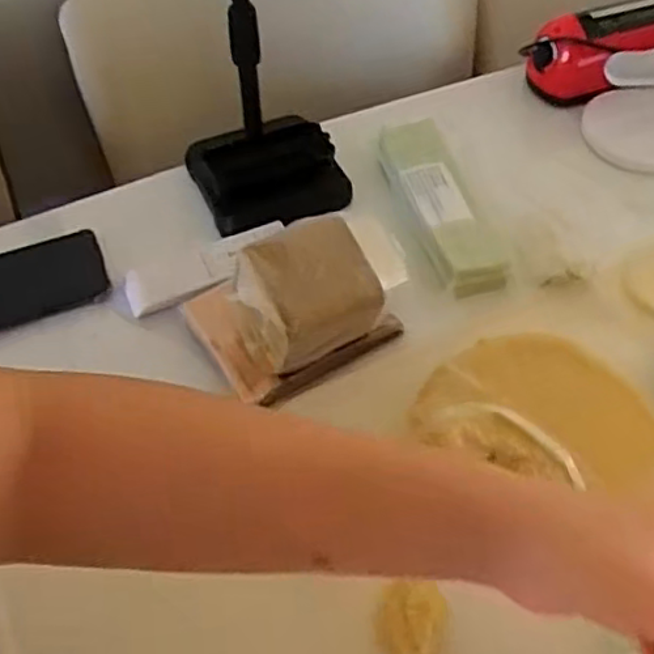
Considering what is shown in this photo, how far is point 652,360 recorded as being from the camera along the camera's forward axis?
0.571 metres

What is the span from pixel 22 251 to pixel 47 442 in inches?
13.44

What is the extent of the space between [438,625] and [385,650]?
3.3 centimetres

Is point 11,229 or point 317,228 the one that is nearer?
point 317,228

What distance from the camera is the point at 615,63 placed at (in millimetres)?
660

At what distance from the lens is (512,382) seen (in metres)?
0.538

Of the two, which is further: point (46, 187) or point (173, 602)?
point (46, 187)

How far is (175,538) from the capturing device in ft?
1.178

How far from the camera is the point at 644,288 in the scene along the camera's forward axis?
59.8 cm

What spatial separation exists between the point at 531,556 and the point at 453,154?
429 millimetres

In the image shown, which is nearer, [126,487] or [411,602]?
[126,487]

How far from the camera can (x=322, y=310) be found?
1.626 feet

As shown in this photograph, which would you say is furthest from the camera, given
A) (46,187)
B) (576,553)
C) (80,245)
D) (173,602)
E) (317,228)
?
(46,187)

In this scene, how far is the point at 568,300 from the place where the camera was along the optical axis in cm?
60.6

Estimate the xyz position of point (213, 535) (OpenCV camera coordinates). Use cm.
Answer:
(-4.9, 9.0, 35.8)

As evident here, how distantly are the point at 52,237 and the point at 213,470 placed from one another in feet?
1.193

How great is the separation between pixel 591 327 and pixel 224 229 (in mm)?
304

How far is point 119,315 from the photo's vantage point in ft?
1.985

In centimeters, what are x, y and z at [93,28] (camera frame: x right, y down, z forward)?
(-22.6, -28.9, 72.8)

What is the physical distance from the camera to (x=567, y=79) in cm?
74.0

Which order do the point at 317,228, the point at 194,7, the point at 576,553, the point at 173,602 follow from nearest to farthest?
the point at 576,553
the point at 173,602
the point at 317,228
the point at 194,7

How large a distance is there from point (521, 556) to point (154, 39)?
625 millimetres

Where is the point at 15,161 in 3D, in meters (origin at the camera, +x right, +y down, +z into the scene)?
(-0.328, -0.176, 0.816)
